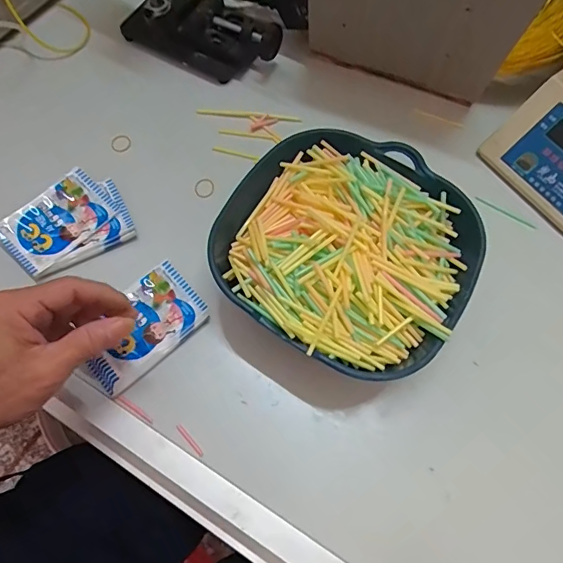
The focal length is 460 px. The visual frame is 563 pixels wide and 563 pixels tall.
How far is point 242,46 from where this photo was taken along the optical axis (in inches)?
20.52

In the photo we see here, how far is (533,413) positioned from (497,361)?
50 mm

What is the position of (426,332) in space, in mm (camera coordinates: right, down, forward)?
(115, 40, 375)

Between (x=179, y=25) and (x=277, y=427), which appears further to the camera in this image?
(x=179, y=25)

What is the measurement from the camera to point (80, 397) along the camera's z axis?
408 millimetres

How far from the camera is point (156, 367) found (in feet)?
1.348

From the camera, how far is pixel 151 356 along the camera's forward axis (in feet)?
1.349

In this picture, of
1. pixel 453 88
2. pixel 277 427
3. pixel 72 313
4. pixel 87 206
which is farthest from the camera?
pixel 453 88

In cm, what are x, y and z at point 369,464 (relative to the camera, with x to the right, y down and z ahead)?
(7.2, 15.1, 39.2)

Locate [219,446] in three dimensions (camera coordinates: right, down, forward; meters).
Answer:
(-0.052, 0.138, 0.390)

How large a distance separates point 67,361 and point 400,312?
0.819 ft

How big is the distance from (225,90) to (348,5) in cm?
16.3

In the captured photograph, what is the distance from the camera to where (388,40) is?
1.580ft

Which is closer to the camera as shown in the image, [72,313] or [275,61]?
[72,313]

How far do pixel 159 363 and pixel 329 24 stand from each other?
392 mm

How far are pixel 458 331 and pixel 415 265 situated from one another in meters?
0.102

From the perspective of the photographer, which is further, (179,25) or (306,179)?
(179,25)

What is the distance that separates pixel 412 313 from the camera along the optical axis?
0.372 metres

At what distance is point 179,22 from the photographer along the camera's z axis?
1.710ft

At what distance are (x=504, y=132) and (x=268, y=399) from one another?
372 mm

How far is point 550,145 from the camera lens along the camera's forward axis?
0.475 m

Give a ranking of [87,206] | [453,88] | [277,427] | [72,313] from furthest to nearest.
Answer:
[453,88] > [87,206] > [277,427] > [72,313]

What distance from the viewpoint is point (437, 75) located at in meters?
0.497
